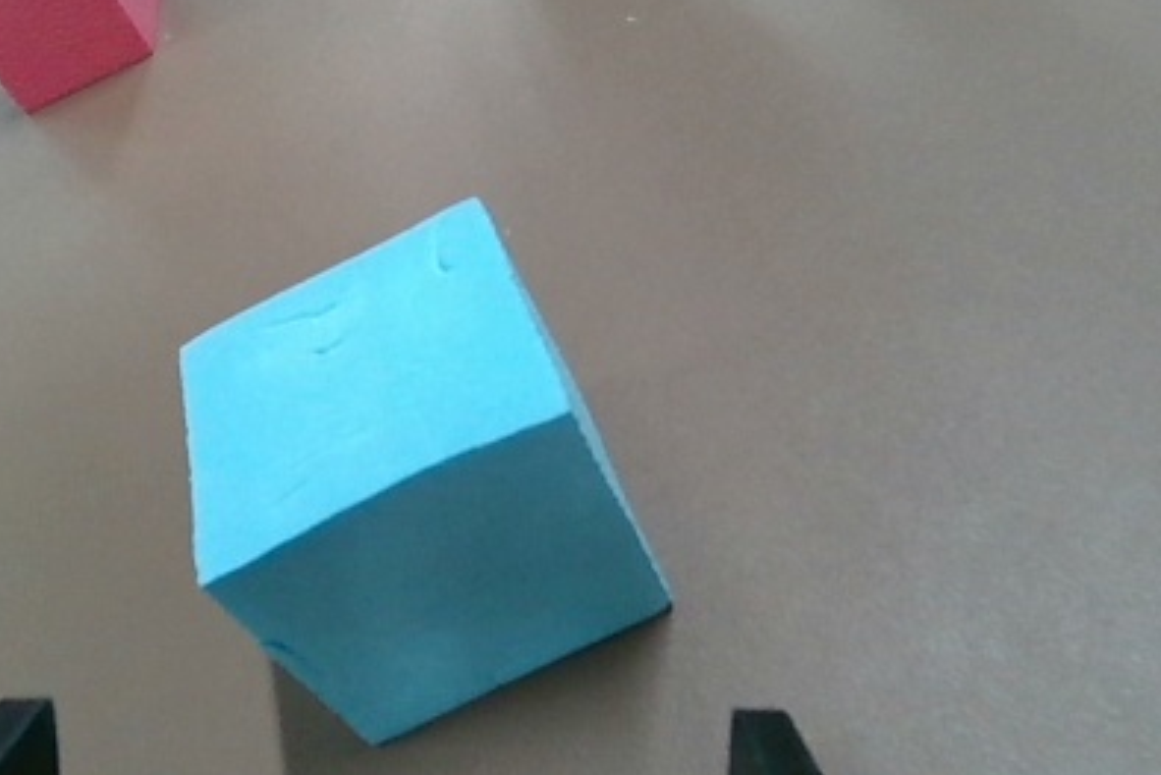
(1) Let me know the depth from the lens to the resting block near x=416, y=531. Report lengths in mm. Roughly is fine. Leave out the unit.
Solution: 178
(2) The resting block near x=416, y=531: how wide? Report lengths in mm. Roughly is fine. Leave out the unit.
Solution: 64
